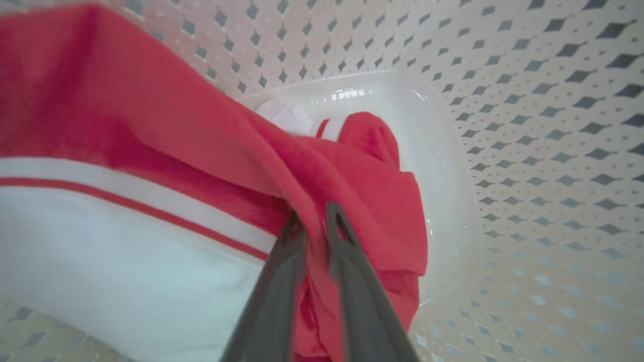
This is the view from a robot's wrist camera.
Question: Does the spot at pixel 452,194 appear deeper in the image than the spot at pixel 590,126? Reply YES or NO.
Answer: YES

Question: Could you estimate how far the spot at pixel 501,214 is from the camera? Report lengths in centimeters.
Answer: 16.6

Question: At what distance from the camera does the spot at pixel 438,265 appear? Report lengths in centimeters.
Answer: 20.3

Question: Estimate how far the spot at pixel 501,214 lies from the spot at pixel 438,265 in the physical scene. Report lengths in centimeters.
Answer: 6.5

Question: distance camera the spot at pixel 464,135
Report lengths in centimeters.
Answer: 17.5

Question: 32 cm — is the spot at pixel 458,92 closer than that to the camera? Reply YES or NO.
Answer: YES

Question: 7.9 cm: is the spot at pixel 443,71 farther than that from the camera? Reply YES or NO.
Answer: YES

